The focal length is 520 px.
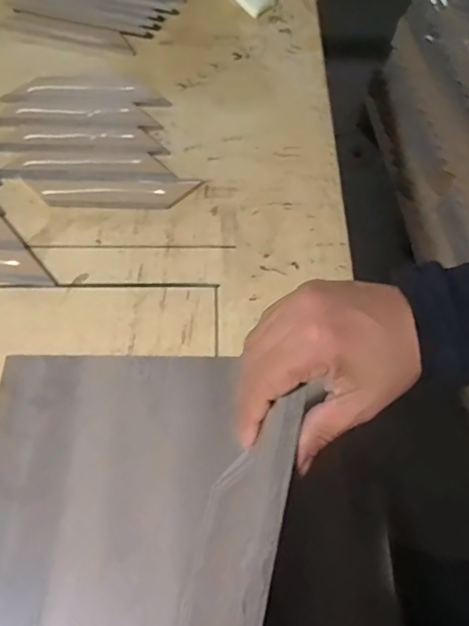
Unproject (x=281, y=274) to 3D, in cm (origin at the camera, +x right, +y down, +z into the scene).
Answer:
(5.3, -4.4, 59.3)

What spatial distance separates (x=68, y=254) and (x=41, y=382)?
0.154m

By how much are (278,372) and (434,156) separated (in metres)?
1.275

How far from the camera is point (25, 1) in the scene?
0.774 meters

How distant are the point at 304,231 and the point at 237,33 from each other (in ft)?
1.195

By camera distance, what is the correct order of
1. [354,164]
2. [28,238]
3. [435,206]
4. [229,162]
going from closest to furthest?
[28,238], [229,162], [435,206], [354,164]

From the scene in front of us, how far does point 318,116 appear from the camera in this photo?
71.2 centimetres

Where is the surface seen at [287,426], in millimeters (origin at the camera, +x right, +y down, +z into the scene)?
(28, 60, 276)

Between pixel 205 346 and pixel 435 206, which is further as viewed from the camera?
pixel 435 206

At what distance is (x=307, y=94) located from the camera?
2.391 ft

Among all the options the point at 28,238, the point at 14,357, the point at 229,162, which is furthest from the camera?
the point at 229,162

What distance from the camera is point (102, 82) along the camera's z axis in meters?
0.703

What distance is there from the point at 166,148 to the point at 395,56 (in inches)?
43.98

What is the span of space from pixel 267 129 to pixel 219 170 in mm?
98

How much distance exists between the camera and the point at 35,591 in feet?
1.447

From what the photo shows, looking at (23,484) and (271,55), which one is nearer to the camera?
(23,484)

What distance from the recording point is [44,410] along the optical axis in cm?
50.9

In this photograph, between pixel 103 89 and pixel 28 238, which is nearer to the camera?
pixel 28 238

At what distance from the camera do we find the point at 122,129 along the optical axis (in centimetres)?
67.5

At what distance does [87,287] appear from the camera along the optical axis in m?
0.578

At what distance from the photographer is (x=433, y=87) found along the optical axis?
132.9cm

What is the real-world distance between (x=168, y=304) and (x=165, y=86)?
340 millimetres

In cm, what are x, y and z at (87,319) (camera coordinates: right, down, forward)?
(-16.0, 0.7, 56.1)
